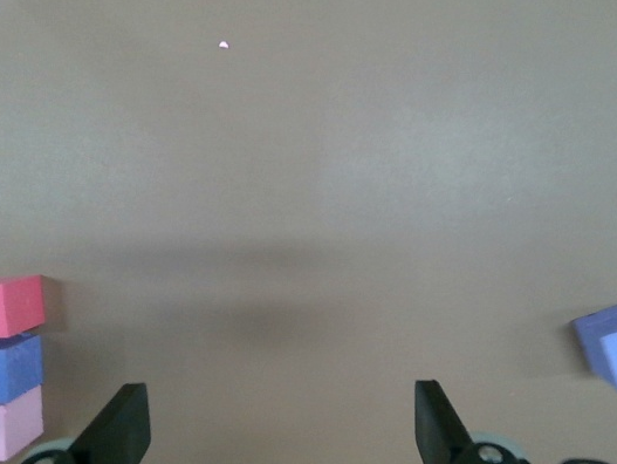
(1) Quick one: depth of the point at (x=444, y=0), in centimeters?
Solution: That's 46.7 cm.
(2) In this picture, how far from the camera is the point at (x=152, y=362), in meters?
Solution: It's about 0.544 m away.
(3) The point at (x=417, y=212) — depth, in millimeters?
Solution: Maybe 491 mm.
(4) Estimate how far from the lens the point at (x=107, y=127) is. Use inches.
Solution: Close to 20.6 in.
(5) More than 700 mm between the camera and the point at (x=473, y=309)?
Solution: No.
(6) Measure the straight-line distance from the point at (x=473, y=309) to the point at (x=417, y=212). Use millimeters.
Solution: Close to 123 mm.
